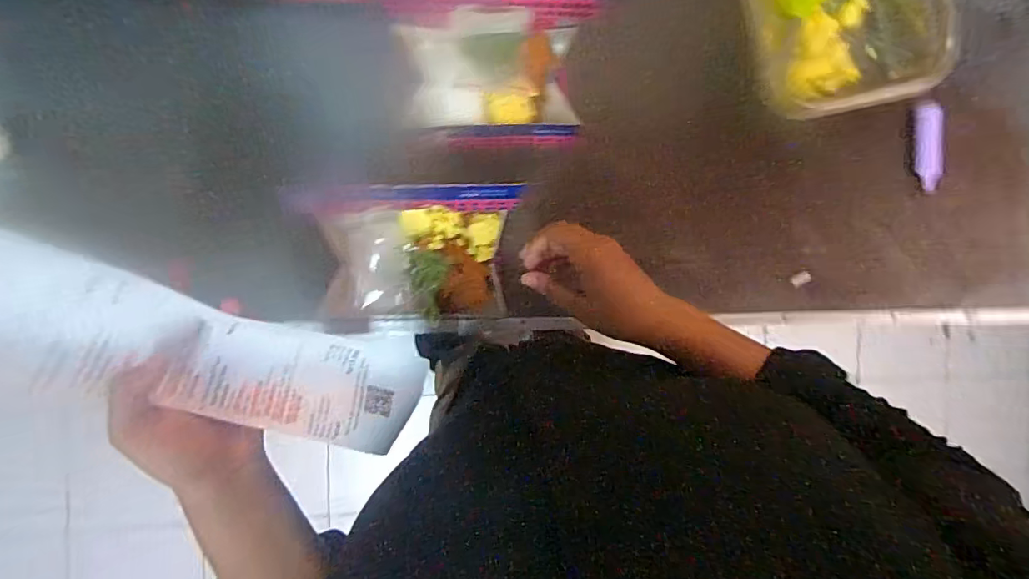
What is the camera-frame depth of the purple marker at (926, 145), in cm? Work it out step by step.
Edge pixels: (928, 99), (928, 192)
Physical size across the view: about 10.6 cm
Size in pixels = 192 - 99 = 93 px
Focal length: about 510 px
Depth = focal length * physical size / size in pixels = 510 * 10.6 / 93 = 58.1 cm
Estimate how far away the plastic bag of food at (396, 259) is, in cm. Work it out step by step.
Edge pixels: (293, 195), (524, 191)
Physical size across the view: about 21.8 cm
Size in pixels = sqrt((524 - 293)^2 + (195 - 191)^2) = 231 px
Depth = focal length * physical size / size in pixels = 510 * 21.8 / 231 = 48.1 cm
